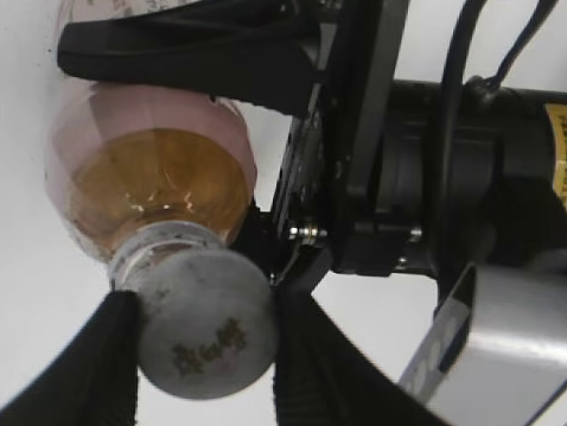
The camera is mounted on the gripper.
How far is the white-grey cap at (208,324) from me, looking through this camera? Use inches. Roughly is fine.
4 in from the camera.
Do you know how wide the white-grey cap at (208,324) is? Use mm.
About 26 mm, judging by the image.
